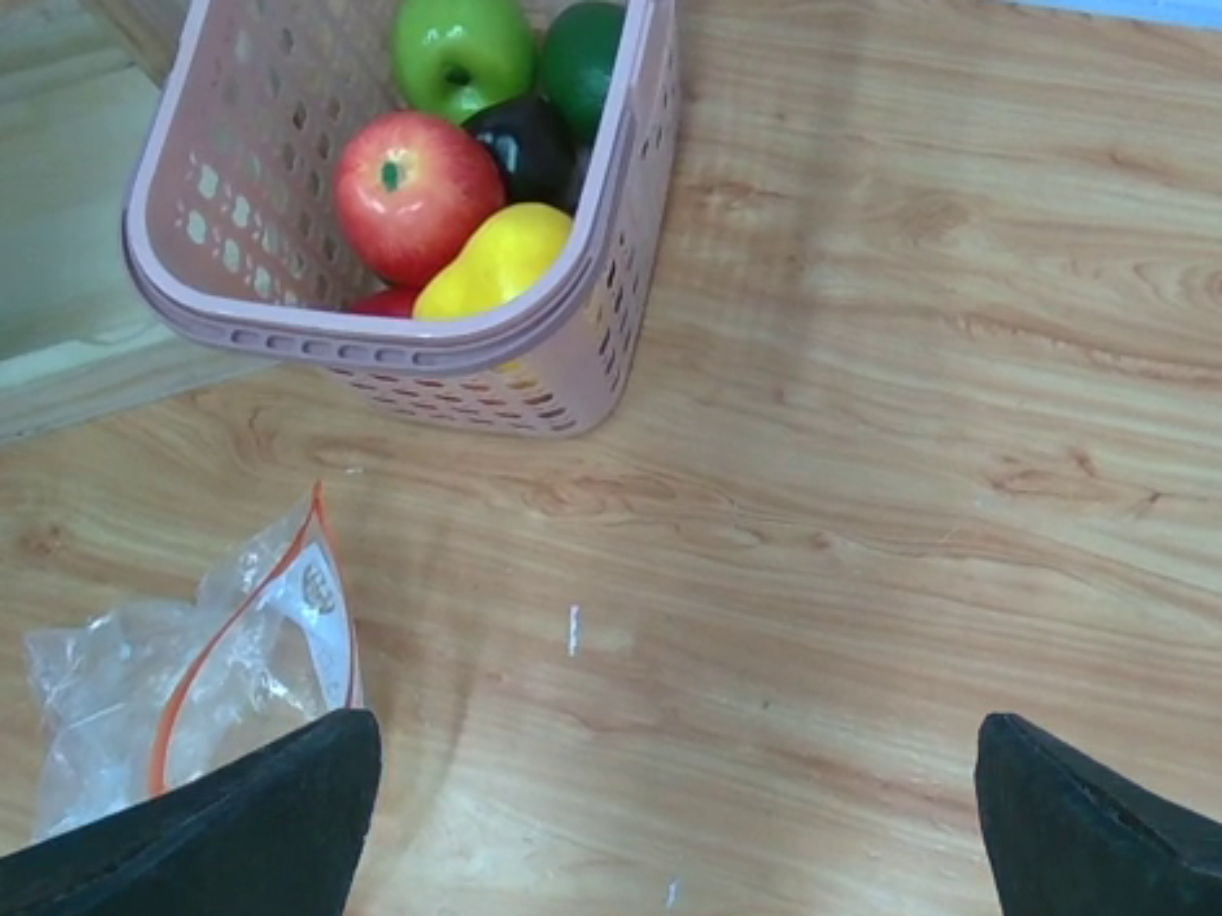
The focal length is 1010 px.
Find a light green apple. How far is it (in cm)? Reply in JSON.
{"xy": [463, 48], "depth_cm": 52.2}
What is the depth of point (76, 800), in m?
0.54
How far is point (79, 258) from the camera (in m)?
0.60
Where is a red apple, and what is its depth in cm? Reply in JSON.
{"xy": [419, 182], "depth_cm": 45.8}
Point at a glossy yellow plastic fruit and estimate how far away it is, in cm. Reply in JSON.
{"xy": [522, 240], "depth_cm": 43.7}
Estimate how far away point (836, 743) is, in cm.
50.6
